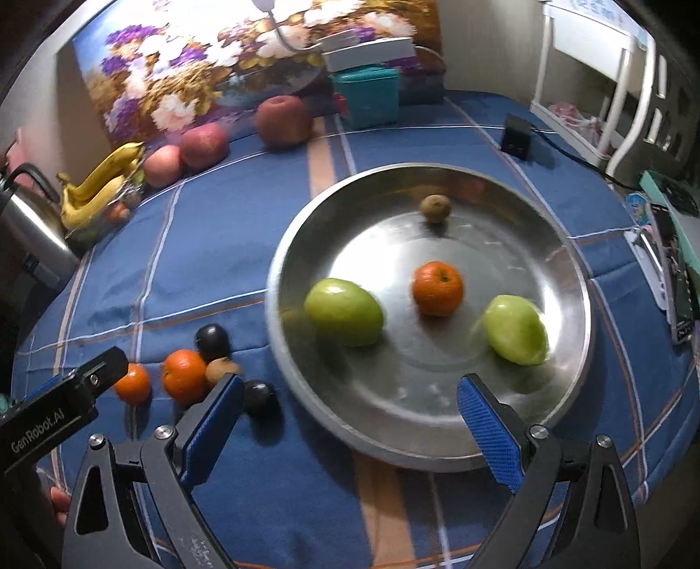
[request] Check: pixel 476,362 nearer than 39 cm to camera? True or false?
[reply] True
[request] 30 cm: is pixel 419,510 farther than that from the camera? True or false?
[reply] False
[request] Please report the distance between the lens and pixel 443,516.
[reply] Approximately 11.8 cm
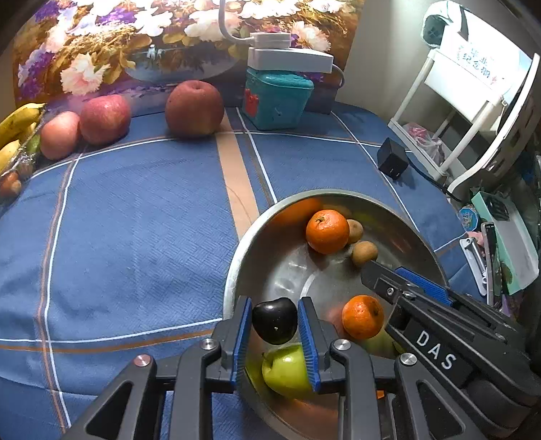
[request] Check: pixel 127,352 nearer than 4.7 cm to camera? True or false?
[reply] False
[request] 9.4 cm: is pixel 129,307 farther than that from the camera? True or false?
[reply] True
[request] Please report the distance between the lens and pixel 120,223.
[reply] Approximately 17.0 cm
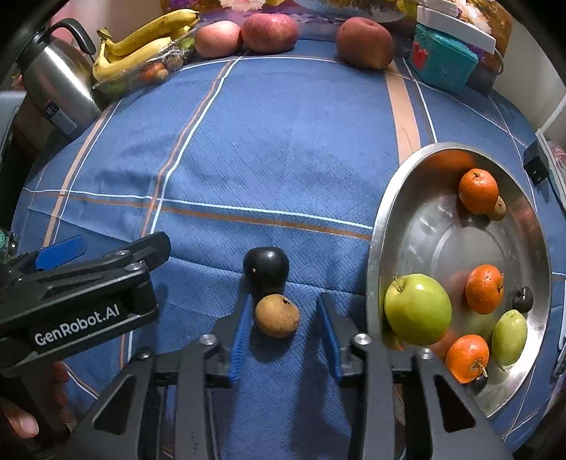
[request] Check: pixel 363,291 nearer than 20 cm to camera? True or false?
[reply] True
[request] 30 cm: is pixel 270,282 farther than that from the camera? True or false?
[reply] False
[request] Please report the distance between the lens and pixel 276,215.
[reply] Approximately 14.8 cm
